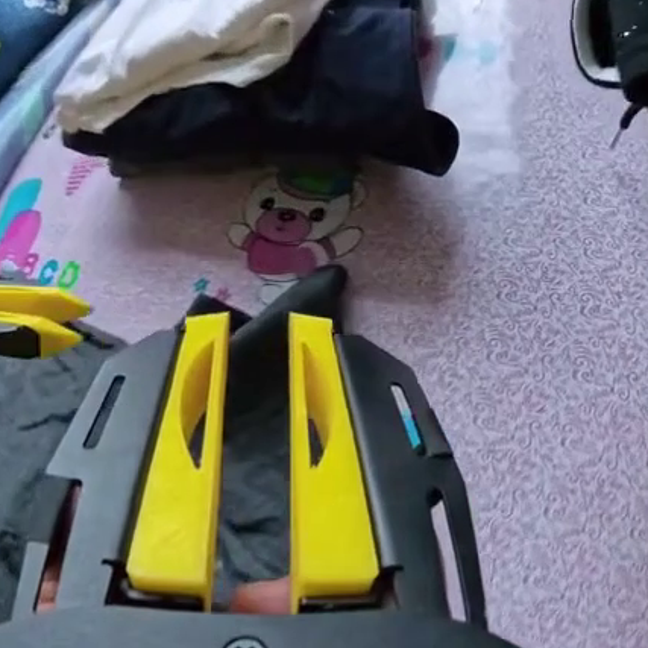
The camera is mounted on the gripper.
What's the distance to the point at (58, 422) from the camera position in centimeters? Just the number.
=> 34.1
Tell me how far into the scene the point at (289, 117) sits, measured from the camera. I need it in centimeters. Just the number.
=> 24.4
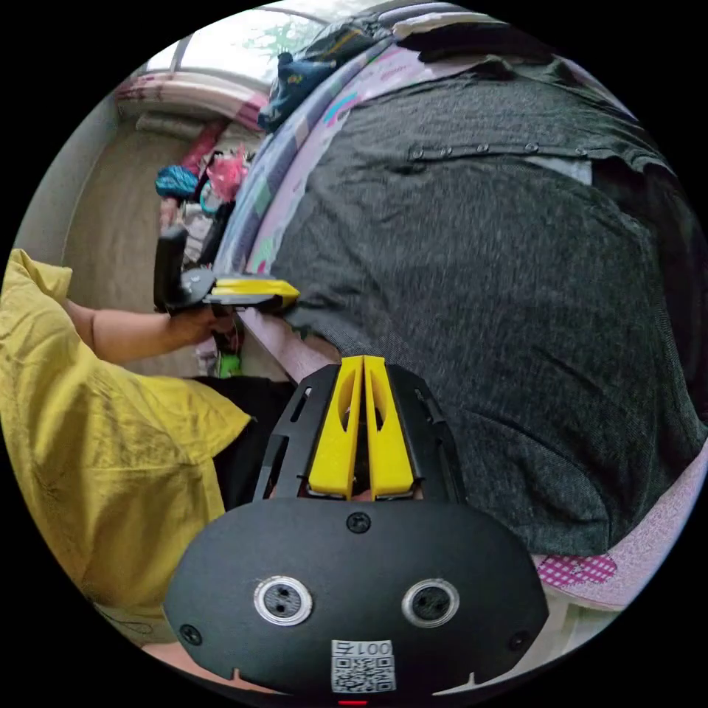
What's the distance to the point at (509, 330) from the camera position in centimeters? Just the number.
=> 10.2
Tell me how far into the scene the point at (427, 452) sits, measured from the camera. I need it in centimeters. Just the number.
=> 6.6
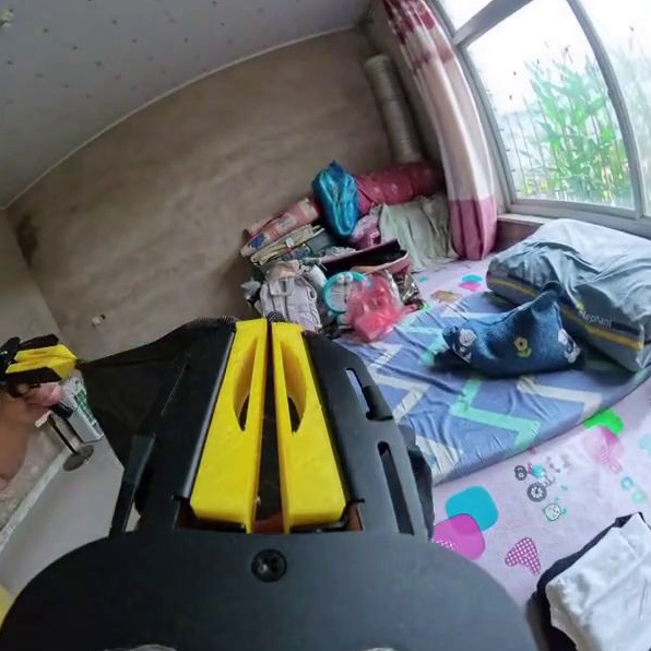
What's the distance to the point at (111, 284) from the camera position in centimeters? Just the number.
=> 276.0
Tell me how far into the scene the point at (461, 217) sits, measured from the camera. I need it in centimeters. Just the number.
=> 202.3
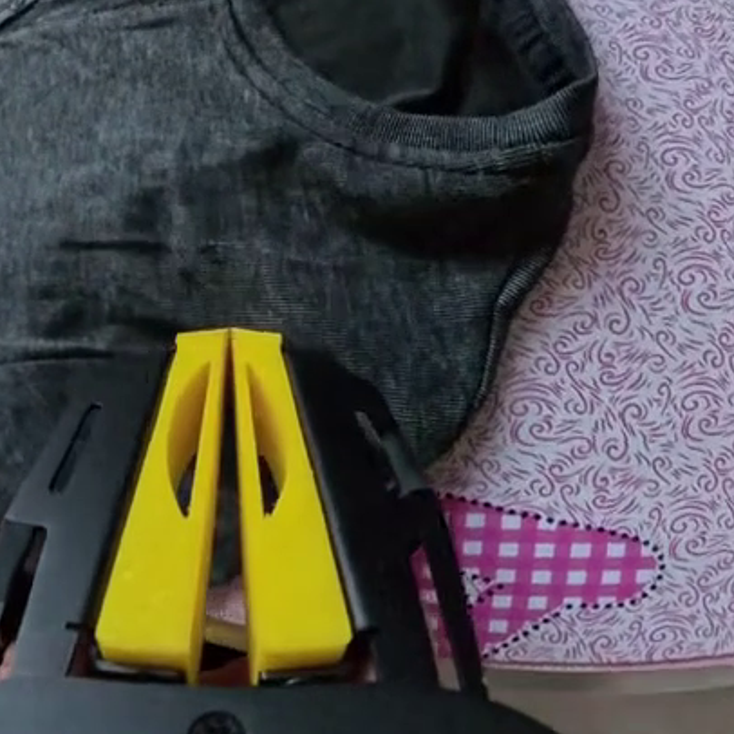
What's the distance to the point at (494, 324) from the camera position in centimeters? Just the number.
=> 14.9
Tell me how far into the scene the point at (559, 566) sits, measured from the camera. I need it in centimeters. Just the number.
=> 15.0
